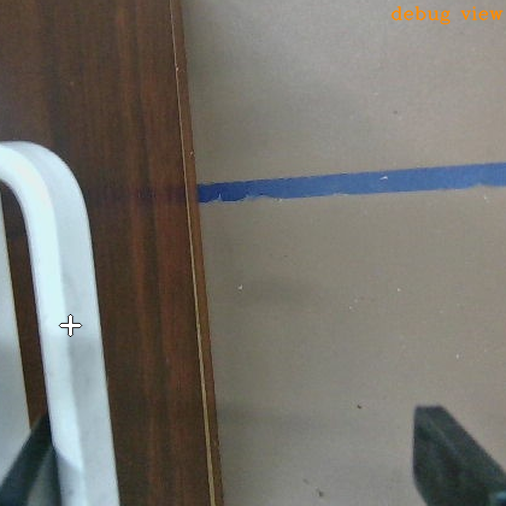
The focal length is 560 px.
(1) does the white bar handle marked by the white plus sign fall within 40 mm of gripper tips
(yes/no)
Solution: No.
